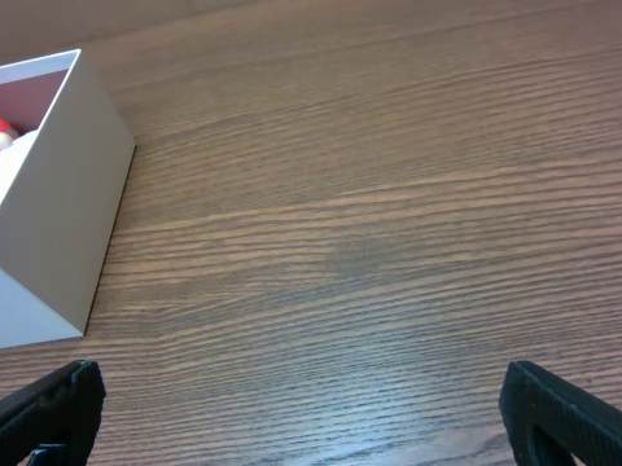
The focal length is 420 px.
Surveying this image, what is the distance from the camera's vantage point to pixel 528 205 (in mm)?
269

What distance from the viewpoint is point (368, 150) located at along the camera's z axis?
324 mm

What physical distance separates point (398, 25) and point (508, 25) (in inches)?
4.18

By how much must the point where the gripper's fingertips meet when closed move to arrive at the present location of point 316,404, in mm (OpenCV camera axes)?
(7, 51, 115)

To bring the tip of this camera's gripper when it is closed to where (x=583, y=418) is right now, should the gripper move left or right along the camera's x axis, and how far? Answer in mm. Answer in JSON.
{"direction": "right", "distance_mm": 47}

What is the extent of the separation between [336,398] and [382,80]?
11.19 inches

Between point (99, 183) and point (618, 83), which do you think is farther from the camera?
point (618, 83)

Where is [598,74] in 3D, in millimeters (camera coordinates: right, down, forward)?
(230, -128, 343)

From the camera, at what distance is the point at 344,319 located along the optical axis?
0.237m

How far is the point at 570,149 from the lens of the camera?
11.59 inches

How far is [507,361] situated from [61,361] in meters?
0.249

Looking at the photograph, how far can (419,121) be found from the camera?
33.8cm

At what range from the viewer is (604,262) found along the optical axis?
9.34 inches

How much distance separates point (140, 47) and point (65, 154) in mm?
313

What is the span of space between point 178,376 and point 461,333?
0.155 m

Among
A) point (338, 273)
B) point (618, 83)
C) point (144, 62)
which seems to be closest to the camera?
point (338, 273)

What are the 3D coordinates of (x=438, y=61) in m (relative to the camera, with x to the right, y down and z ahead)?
(0.117, -0.158, 0.389)

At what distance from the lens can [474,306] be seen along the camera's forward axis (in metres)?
0.231

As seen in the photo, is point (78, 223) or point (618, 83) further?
point (618, 83)

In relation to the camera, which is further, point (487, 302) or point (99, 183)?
point (99, 183)

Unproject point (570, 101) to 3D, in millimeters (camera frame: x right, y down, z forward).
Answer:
(199, -101, 327)

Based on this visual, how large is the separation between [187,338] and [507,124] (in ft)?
0.898

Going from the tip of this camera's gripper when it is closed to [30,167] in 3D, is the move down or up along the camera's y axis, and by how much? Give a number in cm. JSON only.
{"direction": "up", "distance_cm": 7.0}

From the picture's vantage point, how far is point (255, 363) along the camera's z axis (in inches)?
8.97

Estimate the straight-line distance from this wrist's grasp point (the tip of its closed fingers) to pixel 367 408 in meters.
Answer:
0.125

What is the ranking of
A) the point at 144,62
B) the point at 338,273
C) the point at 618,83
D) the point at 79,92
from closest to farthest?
1. the point at 338,273
2. the point at 79,92
3. the point at 618,83
4. the point at 144,62

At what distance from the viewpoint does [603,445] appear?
0.065m
